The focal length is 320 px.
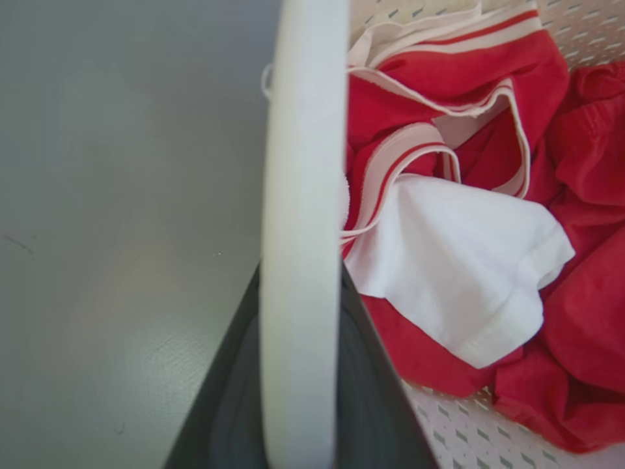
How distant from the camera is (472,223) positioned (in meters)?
0.14

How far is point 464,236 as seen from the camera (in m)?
0.14

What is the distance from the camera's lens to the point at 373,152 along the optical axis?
0.14 metres

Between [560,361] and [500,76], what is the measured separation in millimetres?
129

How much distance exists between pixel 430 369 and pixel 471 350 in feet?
0.07

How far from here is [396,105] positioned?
0.459 ft

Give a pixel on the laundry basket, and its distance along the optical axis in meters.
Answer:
(460, 436), 0.145 meters

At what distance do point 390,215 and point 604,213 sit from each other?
0.304 ft

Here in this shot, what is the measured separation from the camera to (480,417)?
15.3 centimetres

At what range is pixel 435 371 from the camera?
0.512 feet

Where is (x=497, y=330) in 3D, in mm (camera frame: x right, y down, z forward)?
(77, 40, 138)

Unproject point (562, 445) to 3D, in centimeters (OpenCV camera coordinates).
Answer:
(10.9, 9.2, 14.2)

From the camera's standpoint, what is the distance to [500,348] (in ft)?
0.47

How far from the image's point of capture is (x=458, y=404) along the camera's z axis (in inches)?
6.21

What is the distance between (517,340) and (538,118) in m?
0.10
